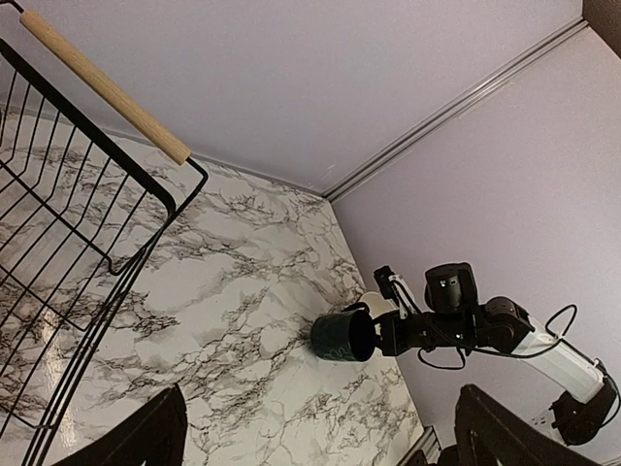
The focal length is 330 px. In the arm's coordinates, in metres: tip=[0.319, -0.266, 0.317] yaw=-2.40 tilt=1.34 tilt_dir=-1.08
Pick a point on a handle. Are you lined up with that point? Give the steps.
Handle: at (113, 89)
Spot straight below the gripper: (98, 441)
Offset right in the picture ≈ -0.154 m, after correcting for the viewing angle (in raw pixels, the point is right of the landing spot)
Offset up in the picture ≈ 0.237 m
Picture right, in the arm's axes = (cos(yaw), sin(yaw)) = (cos(-2.40), sin(-2.40)) = (-0.737, -0.675)
Picture up, in the arm's axes = (-sin(yaw), cos(yaw)) = (0.675, -0.737)
Move = offset right · picture right + offset up · picture up = -0.154 · (-0.737, -0.675) + 0.237 · (0.675, -0.737) = (0.273, -0.071) m
Goal = tip + move = (0.319, -0.266) + (0.273, -0.071) = (0.592, -0.337) m
Distance to move = √(0.273² + (-0.071)²) = 0.282 m
Lined up (within 0.02 m)? 0.282 ≥ 0.02, so no
